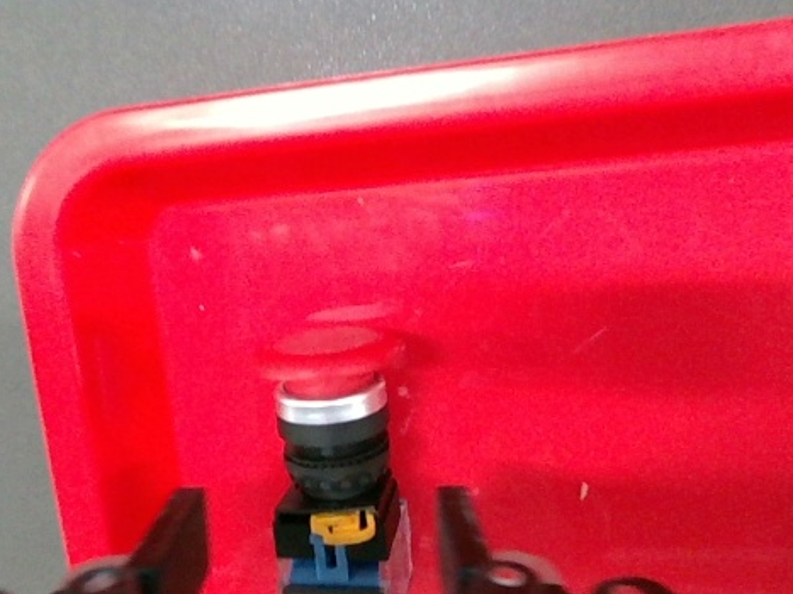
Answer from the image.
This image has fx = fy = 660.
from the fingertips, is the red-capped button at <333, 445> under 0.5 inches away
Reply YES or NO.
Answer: NO
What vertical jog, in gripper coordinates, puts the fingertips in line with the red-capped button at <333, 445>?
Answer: up by 1.0 inches
